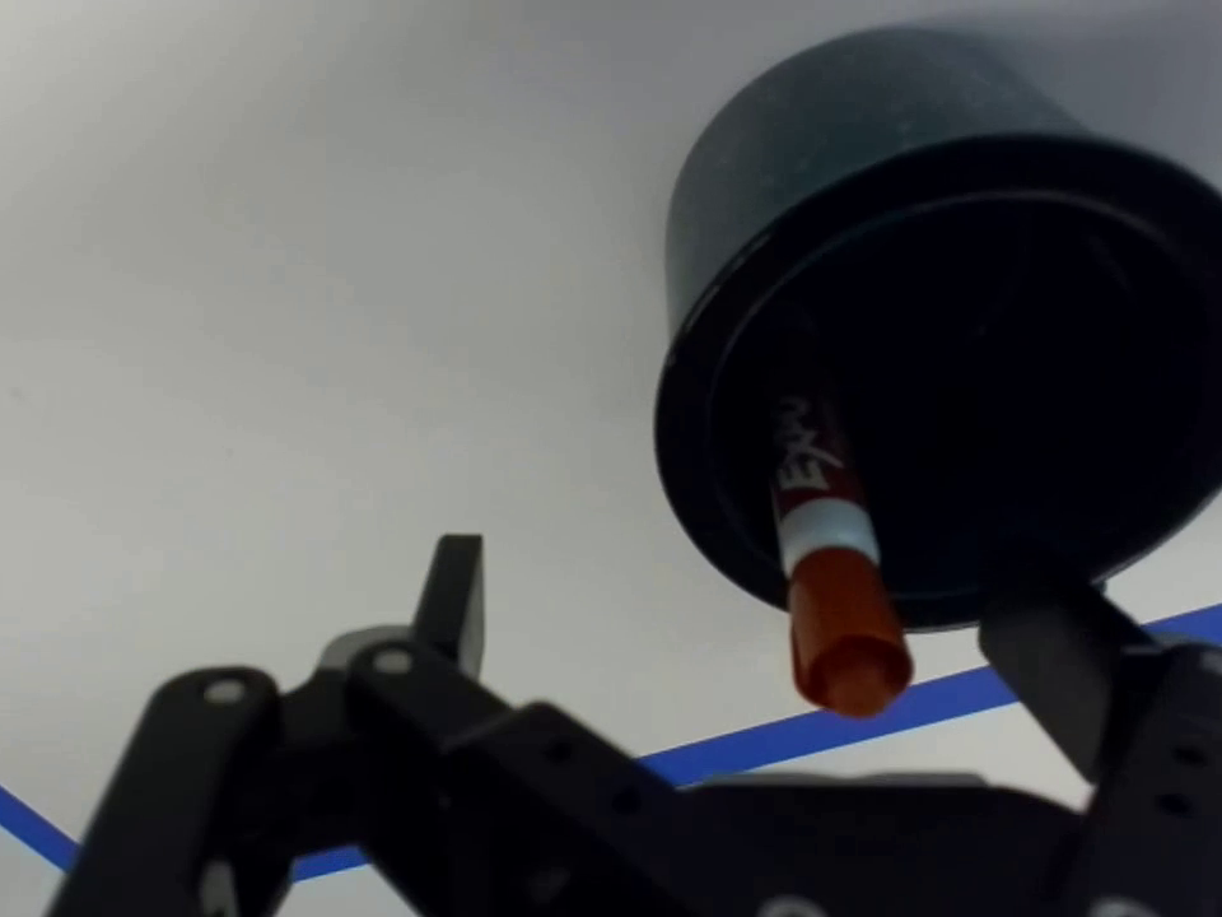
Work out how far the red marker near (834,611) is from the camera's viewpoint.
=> 15 centimeters
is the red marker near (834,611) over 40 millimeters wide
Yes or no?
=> no
